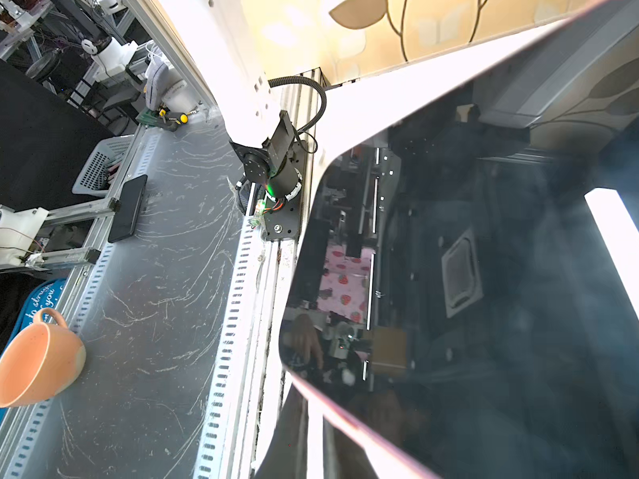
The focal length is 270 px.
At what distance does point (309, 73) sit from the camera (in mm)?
599

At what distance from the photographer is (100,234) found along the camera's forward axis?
62.3 centimetres

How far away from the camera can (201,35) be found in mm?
226

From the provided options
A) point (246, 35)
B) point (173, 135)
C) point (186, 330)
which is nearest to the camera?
point (246, 35)

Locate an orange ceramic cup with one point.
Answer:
(32, 361)

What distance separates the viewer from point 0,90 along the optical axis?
38.54 inches

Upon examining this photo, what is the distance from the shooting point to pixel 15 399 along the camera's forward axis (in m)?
0.394

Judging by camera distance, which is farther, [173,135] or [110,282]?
[173,135]

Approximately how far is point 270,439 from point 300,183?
42.7 centimetres

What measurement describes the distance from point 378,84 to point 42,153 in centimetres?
141.3

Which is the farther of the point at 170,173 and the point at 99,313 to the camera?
the point at 170,173

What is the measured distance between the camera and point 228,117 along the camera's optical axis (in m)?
0.310

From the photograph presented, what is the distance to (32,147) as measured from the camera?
1.063 meters

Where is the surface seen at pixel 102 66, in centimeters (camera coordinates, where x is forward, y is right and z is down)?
(96.5, -81.7, -60.6)

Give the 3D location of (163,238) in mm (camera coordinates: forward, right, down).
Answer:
(544, -324, -3)

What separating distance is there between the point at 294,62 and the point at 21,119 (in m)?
1.234

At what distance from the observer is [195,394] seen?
387 millimetres

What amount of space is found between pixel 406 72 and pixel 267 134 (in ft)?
1.118
